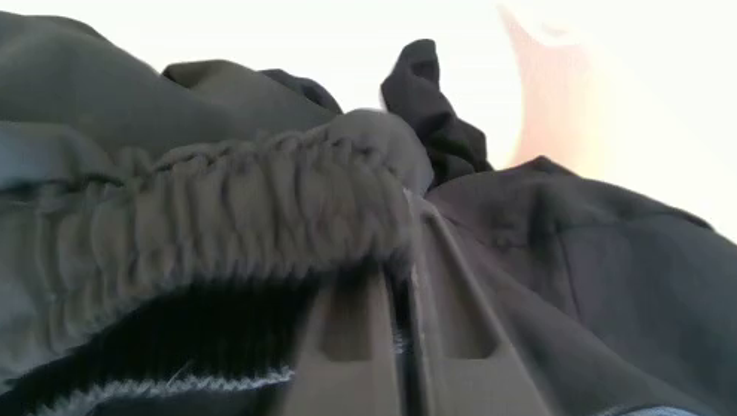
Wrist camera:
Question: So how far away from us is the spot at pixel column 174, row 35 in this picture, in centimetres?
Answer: 43.1 centimetres.

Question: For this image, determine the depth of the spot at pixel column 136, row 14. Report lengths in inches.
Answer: 17.0 inches.

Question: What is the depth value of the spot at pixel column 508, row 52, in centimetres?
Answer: 44.4 centimetres.

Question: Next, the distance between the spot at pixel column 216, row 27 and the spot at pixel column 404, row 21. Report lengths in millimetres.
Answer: 169 millimetres.

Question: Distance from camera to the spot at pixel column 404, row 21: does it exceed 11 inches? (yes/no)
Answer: Yes.

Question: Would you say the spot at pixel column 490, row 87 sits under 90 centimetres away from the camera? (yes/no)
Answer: Yes.

